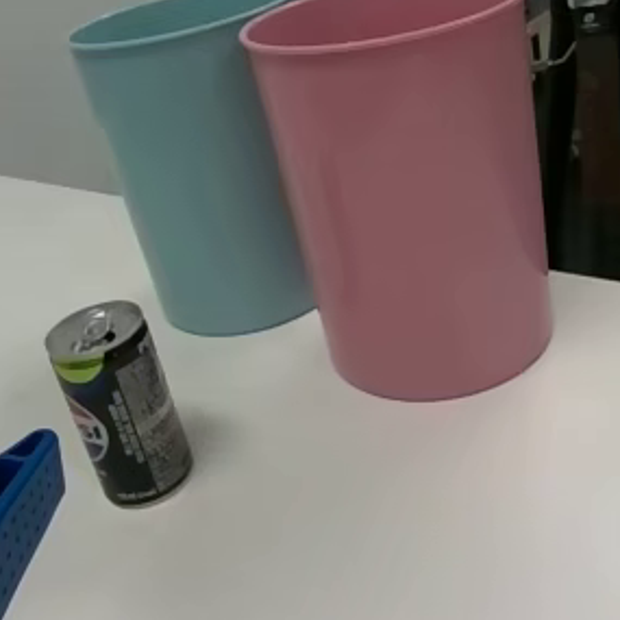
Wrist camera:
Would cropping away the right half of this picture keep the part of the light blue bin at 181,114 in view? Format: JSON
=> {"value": "yes"}
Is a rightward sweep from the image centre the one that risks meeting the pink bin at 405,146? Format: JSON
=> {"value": "yes"}
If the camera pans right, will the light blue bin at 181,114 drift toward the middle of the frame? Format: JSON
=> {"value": "no"}
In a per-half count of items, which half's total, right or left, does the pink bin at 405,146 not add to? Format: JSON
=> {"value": "left"}
